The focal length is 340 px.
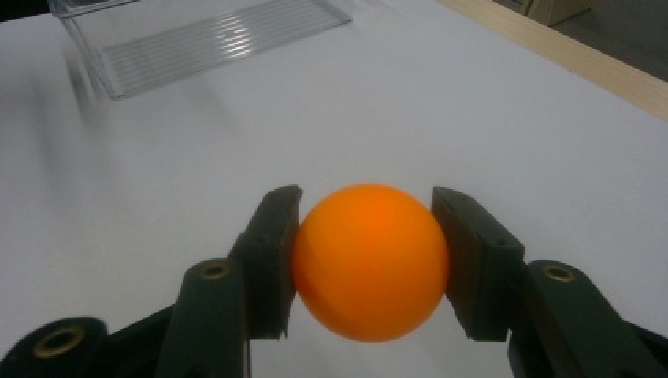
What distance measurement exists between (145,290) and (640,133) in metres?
0.366

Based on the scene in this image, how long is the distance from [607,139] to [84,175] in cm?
39.0

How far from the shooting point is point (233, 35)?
1.158ft

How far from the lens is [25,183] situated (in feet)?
0.787

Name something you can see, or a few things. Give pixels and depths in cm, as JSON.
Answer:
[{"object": "ball", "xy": [371, 260], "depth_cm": 7.1}, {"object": "tray", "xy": [197, 40], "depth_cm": 34.8}]

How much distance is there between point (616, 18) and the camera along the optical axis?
1.638 meters

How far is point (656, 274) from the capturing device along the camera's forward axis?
19.4 cm

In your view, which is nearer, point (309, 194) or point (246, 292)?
point (246, 292)

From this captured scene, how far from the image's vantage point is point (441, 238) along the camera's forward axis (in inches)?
3.21

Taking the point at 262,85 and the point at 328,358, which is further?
the point at 262,85

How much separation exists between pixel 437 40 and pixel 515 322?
33.9 cm

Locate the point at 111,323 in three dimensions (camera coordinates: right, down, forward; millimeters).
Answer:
(-118, 72, 181)

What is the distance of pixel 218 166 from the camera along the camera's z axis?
24.8 cm

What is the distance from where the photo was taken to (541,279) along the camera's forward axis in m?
0.063

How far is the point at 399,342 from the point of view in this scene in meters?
0.174

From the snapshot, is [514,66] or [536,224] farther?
[514,66]

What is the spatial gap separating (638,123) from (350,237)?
0.317m

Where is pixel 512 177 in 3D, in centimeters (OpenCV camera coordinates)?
(12.6, -0.8, 23.9)
